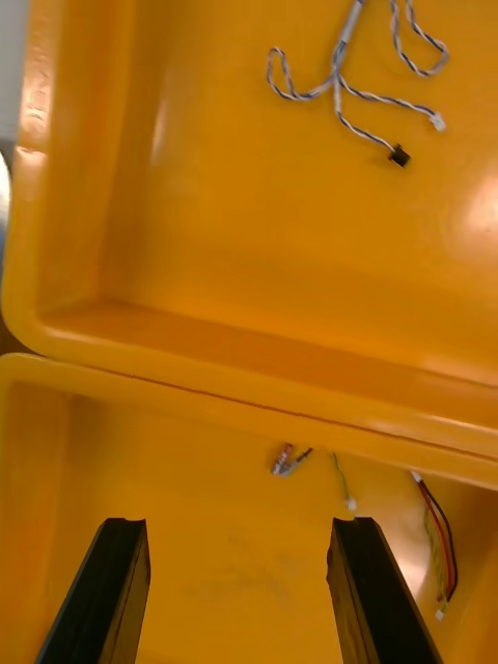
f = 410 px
In the real scene, the spot at 330,232 and the spot at 171,186 are separated by ten centimetres, point to point.
The photo places the spot at 203,614 at a depth of thirty centimetres.
The direct distance between the spot at 276,24 and the spot at 203,614 works out to thirty-nine centimetres.
From the lens, the spot at 276,24 is about twenty-two centimetres away.
Of the spot at 171,186 and the spot at 452,443, the one in front from the camera's view is the spot at 452,443.
The scene depth at the spot at 330,232 is twenty-four centimetres.
